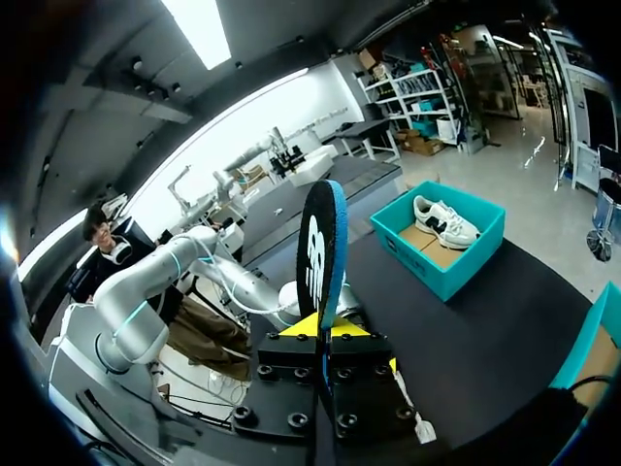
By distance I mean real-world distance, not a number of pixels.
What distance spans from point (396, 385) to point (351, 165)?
6.054 ft

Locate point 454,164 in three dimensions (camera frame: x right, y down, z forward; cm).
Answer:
(187.8, -108.6, 240.6)

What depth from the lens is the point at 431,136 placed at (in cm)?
310.4

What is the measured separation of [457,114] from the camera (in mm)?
2239

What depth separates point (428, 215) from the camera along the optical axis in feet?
2.12

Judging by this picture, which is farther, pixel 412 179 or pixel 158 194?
pixel 158 194

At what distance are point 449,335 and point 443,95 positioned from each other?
129.20 inches

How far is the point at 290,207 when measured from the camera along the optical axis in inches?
65.23

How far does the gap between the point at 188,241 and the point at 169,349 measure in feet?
10.65

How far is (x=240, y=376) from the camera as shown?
1.32m

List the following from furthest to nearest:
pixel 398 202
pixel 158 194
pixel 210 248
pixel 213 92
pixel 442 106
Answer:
pixel 158 194
pixel 213 92
pixel 442 106
pixel 398 202
pixel 210 248

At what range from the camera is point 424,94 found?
2.41m

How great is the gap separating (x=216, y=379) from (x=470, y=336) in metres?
2.19

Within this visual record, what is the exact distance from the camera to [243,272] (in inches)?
23.77

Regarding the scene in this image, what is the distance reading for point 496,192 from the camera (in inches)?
63.44

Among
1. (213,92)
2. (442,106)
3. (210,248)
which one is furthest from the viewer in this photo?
(213,92)

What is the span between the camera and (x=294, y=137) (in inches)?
139.80

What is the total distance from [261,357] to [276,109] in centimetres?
486.1

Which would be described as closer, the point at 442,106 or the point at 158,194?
the point at 442,106

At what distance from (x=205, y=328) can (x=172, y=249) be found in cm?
108.5

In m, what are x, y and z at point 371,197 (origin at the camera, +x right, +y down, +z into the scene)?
(0.301, -0.275, 1.315)

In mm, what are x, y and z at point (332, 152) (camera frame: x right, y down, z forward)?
(78, -1036, 2306)

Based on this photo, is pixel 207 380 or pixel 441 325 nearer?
pixel 441 325
